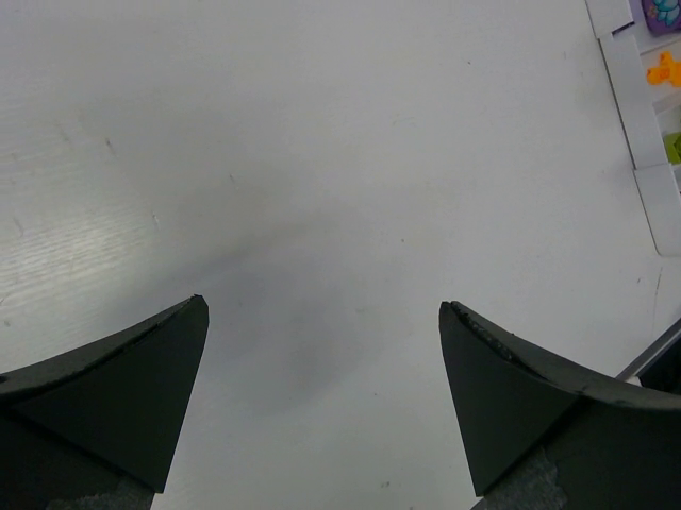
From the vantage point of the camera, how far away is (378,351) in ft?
1.227

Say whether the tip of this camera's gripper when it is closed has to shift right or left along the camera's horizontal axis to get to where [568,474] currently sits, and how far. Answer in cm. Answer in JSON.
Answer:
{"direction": "right", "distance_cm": 4.3}

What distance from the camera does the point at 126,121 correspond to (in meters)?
0.292

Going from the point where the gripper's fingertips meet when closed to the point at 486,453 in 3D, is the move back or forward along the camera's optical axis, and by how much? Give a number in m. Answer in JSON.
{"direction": "back", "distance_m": 0.046}

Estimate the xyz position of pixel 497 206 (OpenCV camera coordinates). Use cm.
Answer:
(16.8, -5.4, 44.1)

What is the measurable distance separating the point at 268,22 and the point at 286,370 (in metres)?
0.285

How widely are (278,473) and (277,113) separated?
0.957 feet

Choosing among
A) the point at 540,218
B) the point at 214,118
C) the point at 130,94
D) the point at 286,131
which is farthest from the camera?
the point at 540,218

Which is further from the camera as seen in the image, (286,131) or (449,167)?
(449,167)

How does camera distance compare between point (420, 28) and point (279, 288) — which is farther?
point (420, 28)

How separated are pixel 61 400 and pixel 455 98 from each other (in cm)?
43.0

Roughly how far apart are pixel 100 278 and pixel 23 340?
0.190 feet

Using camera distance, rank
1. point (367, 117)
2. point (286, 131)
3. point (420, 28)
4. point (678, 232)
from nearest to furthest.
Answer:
point (286, 131) < point (367, 117) < point (420, 28) < point (678, 232)

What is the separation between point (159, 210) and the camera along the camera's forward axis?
0.300 metres

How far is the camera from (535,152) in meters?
0.469

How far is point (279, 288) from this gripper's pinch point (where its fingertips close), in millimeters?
192

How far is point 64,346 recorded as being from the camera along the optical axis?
27.3 centimetres

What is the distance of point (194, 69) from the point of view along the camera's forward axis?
1.026 feet

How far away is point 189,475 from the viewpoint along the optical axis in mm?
303

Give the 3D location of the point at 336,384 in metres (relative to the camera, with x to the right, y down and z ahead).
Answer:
(-0.002, 0.108, 0.356)

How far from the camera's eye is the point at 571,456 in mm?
65

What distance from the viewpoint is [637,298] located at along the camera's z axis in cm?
54.6

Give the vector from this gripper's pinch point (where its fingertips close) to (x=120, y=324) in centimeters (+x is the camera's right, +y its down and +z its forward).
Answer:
(-14.6, 2.9, 13.8)

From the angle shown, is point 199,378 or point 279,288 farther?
point 279,288

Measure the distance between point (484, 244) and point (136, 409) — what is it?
39.1cm

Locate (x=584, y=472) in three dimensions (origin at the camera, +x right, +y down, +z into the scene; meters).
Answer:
(0.038, 0.033, 0.063)

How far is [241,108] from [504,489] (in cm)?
31.2
